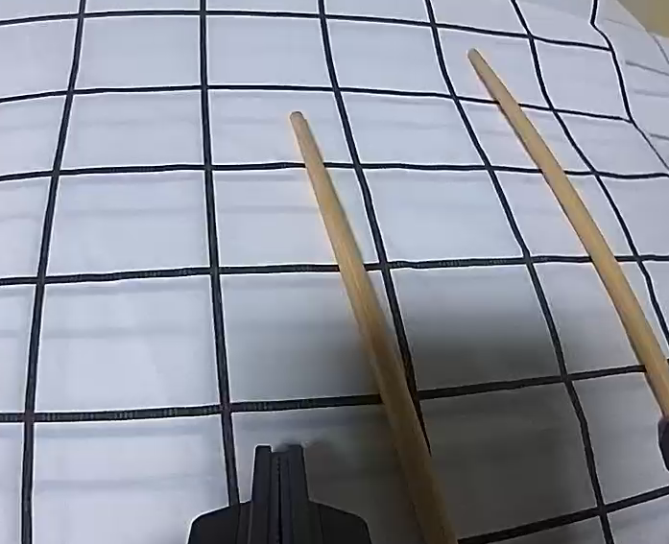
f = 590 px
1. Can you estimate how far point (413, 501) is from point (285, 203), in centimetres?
About 9.1 centimetres.
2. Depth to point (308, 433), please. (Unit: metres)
About 0.133 metres.
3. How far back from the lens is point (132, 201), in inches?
About 6.4 inches.
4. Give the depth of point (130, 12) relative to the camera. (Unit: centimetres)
About 20.1 centimetres.
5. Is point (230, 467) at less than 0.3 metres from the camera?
Yes.
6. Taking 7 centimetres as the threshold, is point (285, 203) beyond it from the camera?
Yes.
